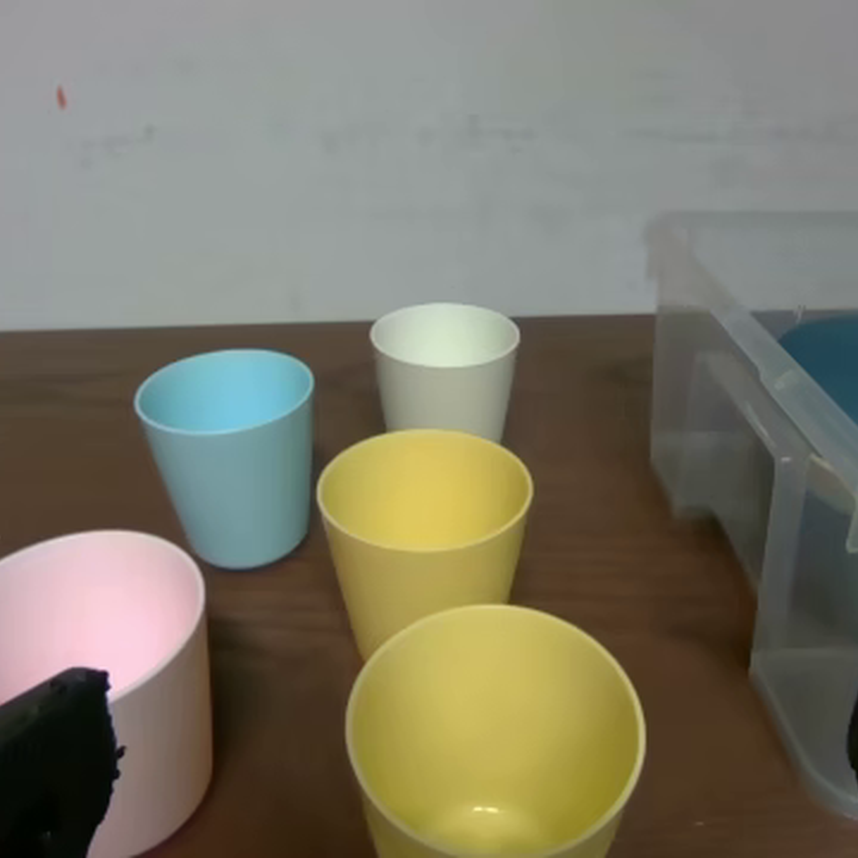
Tearing strips off a print of this image starting at its top, which of the light blue cup near (220, 403) or the pink cup near (89, 599) is torn away first?
the light blue cup

In a copy of this image mirrored left-to-right, is the light blue cup near (220, 403) to the left or right of the yellow cup near (423, 492)?
right

In a mirror-image copy of the picture, is the light blue cup near (220, 403) farther left than the yellow cup near (423, 492)?
no

If you pull the pink cup near (89, 599) toward the centre of the photo, on which side of it are you, right or left?
right

